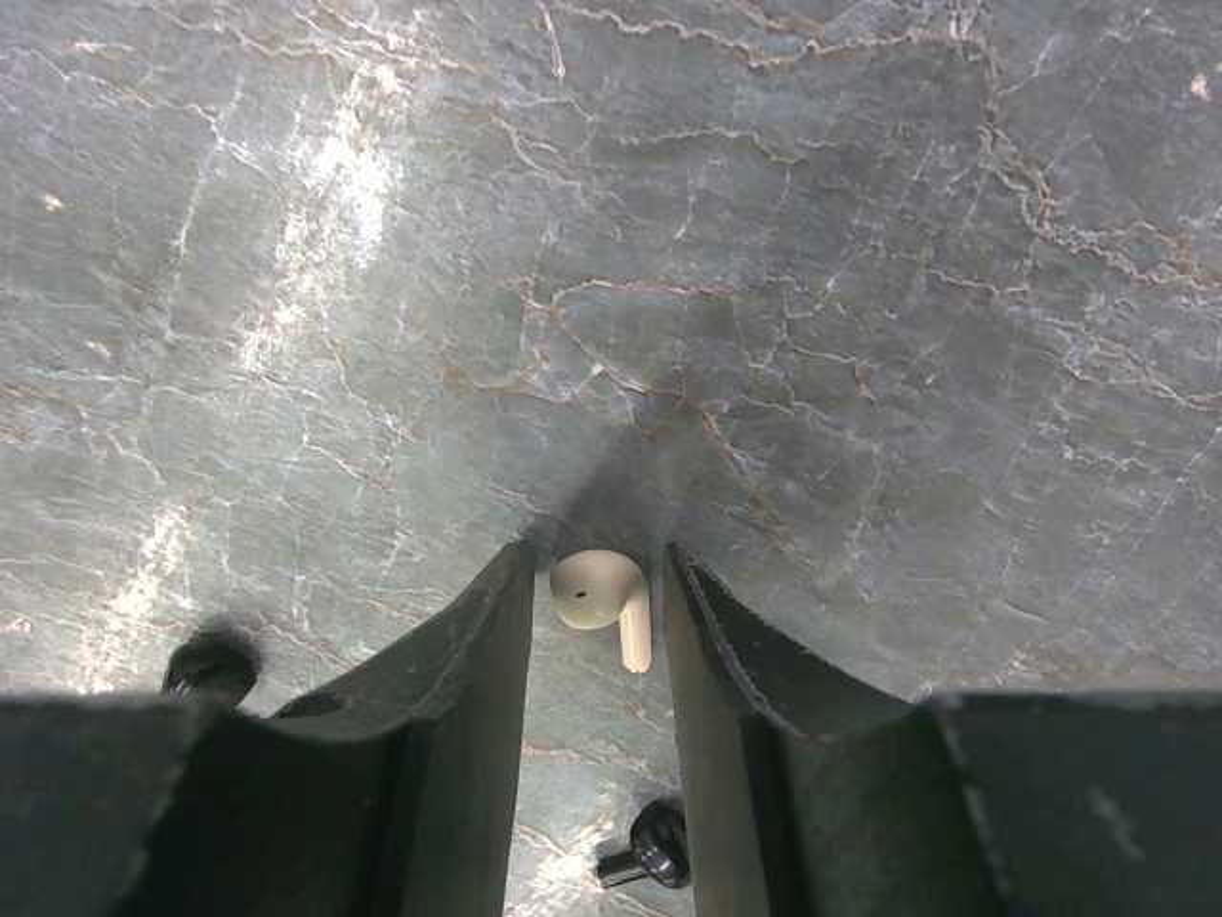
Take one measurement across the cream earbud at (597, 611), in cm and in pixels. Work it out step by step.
Actual size ~ 1.8 cm
Edges: (558, 611), (648, 611)
Size in the image = 648 - 558 = 90 px
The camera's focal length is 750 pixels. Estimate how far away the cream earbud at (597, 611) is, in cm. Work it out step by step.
Depth = focal length * actual size / size in the image = 750 * 1.8 / 90 = 15.0 cm
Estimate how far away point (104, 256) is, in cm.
13.4
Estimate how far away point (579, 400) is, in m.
0.14
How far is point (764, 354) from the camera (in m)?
0.14
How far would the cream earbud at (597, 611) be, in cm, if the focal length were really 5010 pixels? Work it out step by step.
Depth = focal length * actual size / size in the image = 5010 * 1.8 / 90 = 100.2 cm
